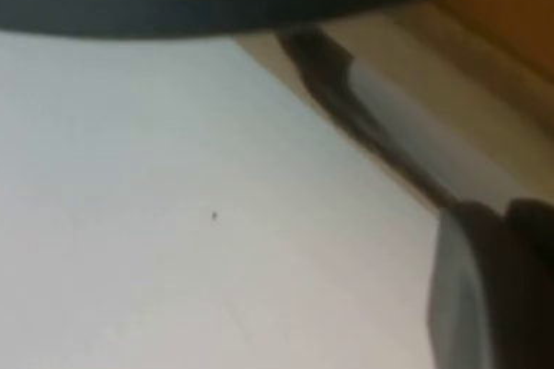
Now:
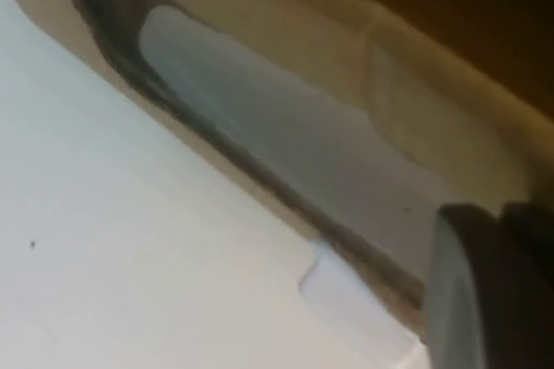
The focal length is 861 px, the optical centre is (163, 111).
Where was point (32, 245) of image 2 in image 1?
[212, 219]
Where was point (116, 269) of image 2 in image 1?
[302, 252]
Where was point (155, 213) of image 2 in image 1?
[346, 198]
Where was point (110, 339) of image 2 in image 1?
[294, 324]
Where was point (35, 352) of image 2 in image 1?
[212, 329]
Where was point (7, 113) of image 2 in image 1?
[190, 83]
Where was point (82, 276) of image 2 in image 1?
[264, 256]
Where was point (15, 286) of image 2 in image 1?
[193, 260]
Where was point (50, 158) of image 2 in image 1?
[234, 131]
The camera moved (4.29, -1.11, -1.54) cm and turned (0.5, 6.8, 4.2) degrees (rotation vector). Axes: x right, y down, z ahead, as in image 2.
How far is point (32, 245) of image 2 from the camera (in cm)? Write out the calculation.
Match in image 1: (212, 219)
Lens distortion: small
With the camera's turn undone = (212, 219) rotated by (-0.5, -6.8, -4.2) degrees = (118, 226)
Shift in x = 118 − 32 = 86 px
Pixels from centre = 118 − 163 = -45 px
Depth = (focal length × move right − pixels from centre × move ahead) / shift = (861 × 4.29 − (-45) × (-1.54)) / 86 = (3693.69 − 69.3) / 86 = 3624.39 / 86 = 42.1 cm
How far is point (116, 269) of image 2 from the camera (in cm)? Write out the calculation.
Match in image 1: (302, 252)
Lens distortion: small
With the camera's turn undone = (302, 252) rotated by (-0.5, -6.8, -4.2) degrees = (209, 251)
Shift in x = 209 − 116 = 93 px
Pixels from centre = 209 − 163 = 46 px
Depth = (focal length × move right − pixels from centre × move ahead) / shift = (861 × 4.29 − 46 × (-1.54)) / 93 = (3693.69 − (-70.84)) / 93 = 3764.53 / 93 = 40.5 cm
